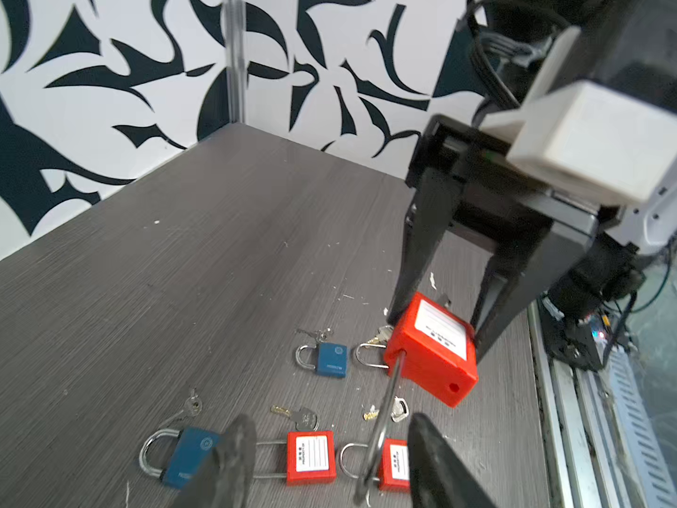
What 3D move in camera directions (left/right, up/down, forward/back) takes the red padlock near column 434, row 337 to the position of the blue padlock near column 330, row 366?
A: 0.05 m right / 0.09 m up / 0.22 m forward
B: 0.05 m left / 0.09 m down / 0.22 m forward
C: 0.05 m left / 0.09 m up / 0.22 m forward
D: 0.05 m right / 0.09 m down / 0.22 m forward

B

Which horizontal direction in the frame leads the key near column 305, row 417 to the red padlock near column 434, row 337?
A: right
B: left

A

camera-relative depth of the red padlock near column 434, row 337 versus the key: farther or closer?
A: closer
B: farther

A

